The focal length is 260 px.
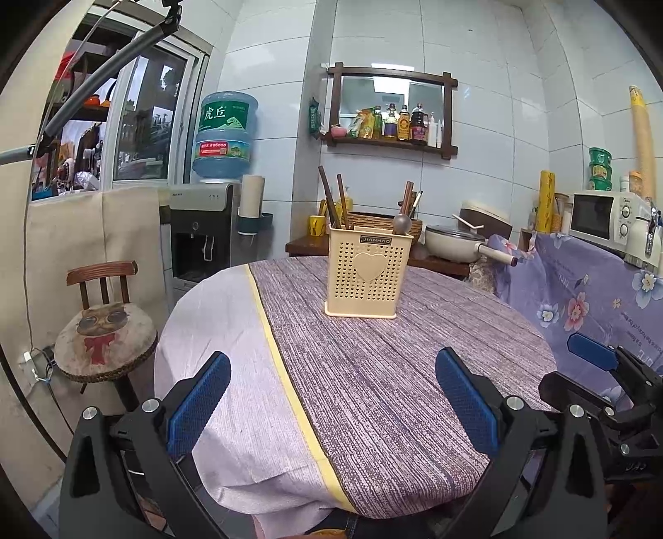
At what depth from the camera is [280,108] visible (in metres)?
0.961

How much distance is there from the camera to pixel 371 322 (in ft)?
1.434

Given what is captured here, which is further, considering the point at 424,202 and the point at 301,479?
the point at 424,202

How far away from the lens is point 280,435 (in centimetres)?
19.7

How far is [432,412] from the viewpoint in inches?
9.27

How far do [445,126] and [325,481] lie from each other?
1559mm

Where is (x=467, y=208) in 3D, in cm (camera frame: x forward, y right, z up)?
(113.2, 68.9, 35.6)

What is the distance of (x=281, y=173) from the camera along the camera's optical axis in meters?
1.056

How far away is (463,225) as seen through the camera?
109.2cm

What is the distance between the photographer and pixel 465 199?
127.9cm

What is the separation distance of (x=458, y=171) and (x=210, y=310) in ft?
4.657

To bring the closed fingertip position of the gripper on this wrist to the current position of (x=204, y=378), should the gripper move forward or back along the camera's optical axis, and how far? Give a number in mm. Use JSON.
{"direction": "back", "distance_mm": 47}

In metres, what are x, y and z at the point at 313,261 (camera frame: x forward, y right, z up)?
(0.792, -0.058, 0.052)

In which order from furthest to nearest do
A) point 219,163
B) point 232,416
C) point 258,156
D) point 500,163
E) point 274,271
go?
point 500,163 → point 258,156 → point 219,163 → point 274,271 → point 232,416

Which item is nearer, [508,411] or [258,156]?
[508,411]

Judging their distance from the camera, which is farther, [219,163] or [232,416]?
[219,163]

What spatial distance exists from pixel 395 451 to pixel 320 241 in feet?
3.457

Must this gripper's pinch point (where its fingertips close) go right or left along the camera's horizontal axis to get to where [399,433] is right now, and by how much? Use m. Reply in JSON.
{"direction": "right", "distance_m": 0.066}

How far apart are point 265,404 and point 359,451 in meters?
0.107

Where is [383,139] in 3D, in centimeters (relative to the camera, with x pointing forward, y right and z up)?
(120.0, 27.3, 74.2)

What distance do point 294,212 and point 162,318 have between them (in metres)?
0.791

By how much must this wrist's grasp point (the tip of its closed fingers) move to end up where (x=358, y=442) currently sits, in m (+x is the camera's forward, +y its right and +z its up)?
(0.068, 0.024, -0.116)

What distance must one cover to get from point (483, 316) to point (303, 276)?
17.49 inches

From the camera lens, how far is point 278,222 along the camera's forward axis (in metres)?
1.124

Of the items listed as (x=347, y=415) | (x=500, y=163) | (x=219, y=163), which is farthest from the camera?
(x=500, y=163)

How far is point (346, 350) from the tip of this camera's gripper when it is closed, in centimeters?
22.8

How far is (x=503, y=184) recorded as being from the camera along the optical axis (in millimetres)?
1194
